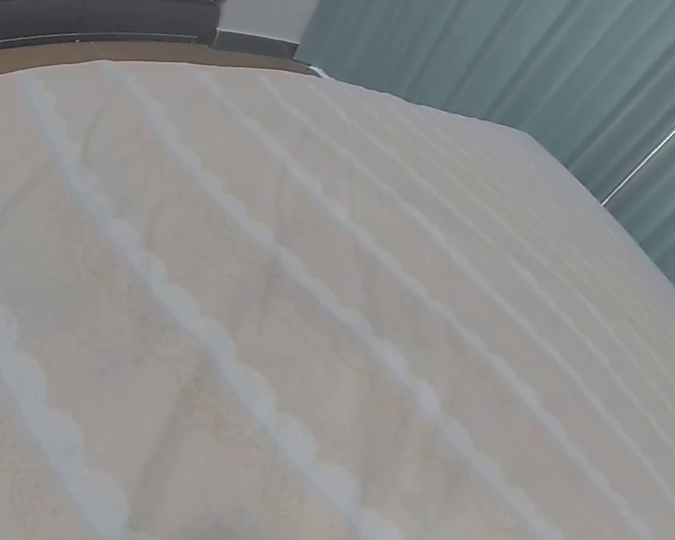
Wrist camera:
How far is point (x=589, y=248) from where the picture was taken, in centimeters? about 60.4 cm
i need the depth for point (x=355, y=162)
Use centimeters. about 39.3 cm
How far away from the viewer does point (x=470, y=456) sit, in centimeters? about 19.3 cm
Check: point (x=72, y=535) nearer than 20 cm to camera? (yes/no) yes
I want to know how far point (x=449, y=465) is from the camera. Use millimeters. about 184 mm
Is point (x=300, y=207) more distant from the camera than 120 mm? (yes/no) yes
